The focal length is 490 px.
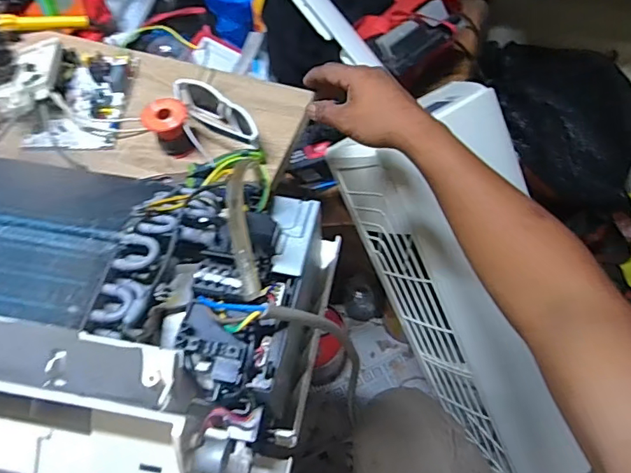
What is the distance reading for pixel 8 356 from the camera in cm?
35.6

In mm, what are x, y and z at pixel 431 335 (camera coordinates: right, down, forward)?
(216, 183, 904)

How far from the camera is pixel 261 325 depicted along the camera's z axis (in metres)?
0.39

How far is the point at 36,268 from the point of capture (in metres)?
0.39

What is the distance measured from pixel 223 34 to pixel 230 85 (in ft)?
1.85

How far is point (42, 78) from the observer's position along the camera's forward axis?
25.71 inches

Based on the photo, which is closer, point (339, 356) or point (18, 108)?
point (18, 108)

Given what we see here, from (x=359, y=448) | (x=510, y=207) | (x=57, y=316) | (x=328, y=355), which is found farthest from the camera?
(x=328, y=355)

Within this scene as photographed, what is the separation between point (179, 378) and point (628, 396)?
0.31 metres

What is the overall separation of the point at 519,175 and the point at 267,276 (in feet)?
1.79

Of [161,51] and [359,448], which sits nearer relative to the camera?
[359,448]

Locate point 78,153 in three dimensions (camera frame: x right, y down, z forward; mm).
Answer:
(-290, -102, 633)

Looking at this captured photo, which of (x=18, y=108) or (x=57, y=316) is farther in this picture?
(x=18, y=108)

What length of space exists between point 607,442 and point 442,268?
0.47 meters

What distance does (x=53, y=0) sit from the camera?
1.11 metres

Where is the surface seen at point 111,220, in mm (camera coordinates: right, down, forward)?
(-167, -13, 422)

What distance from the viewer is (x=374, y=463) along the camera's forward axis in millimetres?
600

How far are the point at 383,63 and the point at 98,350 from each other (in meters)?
0.80

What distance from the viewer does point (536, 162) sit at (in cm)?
103.5

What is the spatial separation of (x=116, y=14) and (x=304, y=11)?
49.4cm

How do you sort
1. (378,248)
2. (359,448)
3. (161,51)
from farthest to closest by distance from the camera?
(161,51) → (378,248) → (359,448)

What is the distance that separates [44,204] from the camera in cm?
44.0

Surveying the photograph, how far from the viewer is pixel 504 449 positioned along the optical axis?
89.6 centimetres
